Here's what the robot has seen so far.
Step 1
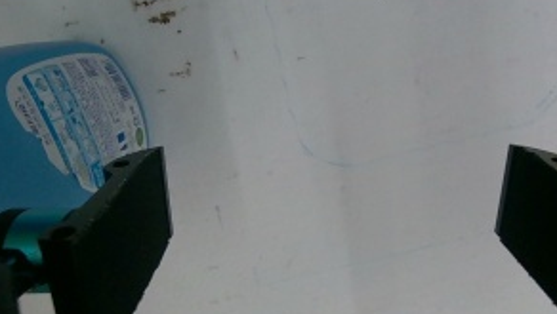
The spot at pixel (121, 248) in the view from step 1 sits 3.1 in from the camera.
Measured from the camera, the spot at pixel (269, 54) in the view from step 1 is 9.9 in away.
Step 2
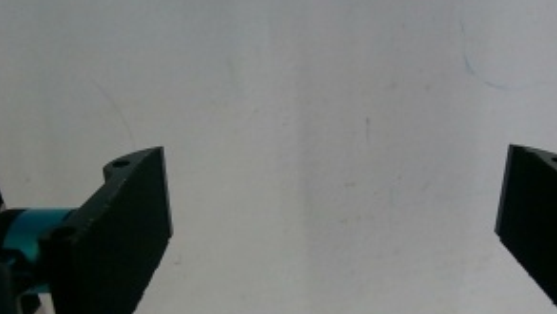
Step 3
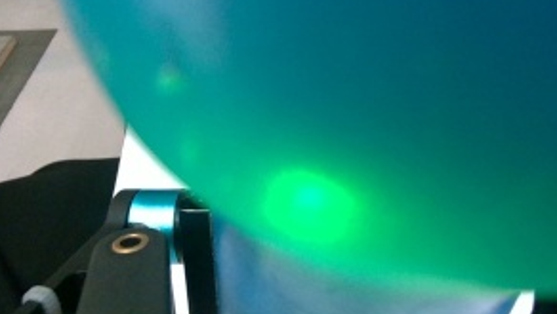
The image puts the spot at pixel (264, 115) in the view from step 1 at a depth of 10.3 in.
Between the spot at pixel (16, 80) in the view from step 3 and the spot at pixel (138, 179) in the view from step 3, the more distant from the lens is the spot at pixel (16, 80) in the view from step 3.
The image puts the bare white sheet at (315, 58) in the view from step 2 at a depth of 9.8 in.
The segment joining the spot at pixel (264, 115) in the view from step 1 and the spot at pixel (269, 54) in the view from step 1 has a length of 1.5 in.
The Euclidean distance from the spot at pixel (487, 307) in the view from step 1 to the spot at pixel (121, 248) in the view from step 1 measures 12.0 in.
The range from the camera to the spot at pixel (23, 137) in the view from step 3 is 46.5 in.
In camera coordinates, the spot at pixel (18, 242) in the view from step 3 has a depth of 12.4 in.
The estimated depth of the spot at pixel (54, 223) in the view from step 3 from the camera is 13.0 in.
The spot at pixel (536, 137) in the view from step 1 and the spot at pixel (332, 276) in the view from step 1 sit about 6.6 in from each other.
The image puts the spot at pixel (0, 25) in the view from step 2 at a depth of 9.3 in.
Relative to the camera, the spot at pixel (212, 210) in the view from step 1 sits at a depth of 11.1 in.
